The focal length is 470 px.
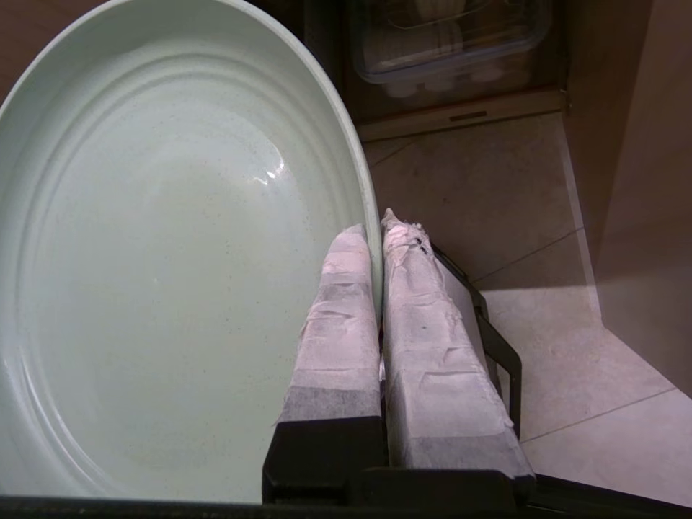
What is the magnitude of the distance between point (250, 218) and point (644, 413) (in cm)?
94.5

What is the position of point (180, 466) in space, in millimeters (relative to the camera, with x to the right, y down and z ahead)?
(-62, 78, 174)

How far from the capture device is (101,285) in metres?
0.198

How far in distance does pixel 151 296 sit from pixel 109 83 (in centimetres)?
9.0

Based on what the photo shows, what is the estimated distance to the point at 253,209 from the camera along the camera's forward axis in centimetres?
17.9

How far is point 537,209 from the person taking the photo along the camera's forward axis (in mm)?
936

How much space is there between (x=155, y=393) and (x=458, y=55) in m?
0.676

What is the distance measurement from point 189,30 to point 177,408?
14.6 centimetres

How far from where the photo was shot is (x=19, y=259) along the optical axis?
0.207 m

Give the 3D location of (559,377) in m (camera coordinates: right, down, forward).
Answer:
(0.418, 0.231, 0.914)

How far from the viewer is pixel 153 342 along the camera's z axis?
0.624 feet

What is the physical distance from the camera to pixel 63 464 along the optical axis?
7.35 inches

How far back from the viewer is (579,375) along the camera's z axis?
901 mm

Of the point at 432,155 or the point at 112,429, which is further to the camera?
the point at 432,155

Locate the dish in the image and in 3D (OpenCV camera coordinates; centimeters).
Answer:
(148, 253), at (-8.2, -0.3, 19.3)

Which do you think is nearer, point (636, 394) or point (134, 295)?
point (134, 295)

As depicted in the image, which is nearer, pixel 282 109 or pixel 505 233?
pixel 282 109

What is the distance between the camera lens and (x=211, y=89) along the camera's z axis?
0.182 metres
